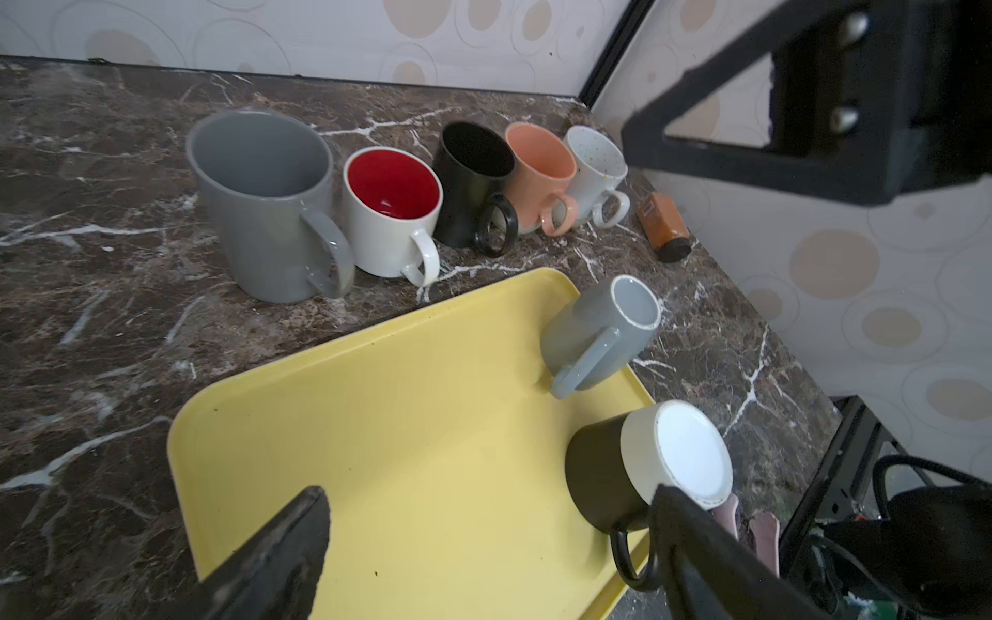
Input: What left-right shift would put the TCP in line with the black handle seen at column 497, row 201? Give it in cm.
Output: 1.0 centimeters to the right
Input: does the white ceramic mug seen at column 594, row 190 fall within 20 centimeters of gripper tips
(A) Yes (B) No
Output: (B) No
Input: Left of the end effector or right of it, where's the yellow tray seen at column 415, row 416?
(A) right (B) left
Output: (B) left
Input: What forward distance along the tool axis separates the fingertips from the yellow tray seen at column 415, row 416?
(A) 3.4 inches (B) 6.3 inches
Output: (B) 6.3 inches
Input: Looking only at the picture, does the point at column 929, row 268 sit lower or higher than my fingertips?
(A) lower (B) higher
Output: (B) higher
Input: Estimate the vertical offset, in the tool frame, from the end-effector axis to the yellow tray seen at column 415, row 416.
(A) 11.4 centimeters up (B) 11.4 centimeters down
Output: (B) 11.4 centimeters down
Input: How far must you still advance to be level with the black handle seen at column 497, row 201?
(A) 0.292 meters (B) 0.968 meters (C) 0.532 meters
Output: (A) 0.292 meters
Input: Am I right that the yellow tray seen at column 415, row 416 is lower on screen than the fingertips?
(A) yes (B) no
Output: (B) no
